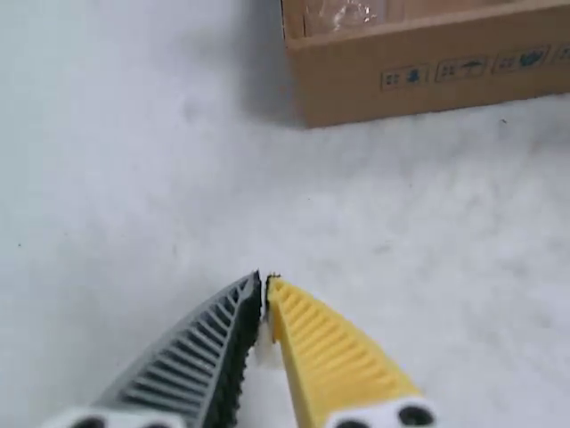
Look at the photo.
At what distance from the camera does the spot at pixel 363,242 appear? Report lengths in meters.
0.170 m
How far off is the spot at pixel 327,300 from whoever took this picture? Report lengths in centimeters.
16.5 cm
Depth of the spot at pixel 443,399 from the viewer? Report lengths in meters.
0.142 m
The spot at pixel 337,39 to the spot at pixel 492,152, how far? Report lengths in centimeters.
8.3 cm
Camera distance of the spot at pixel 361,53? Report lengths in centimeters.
14.7 cm
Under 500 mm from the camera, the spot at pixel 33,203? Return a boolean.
true
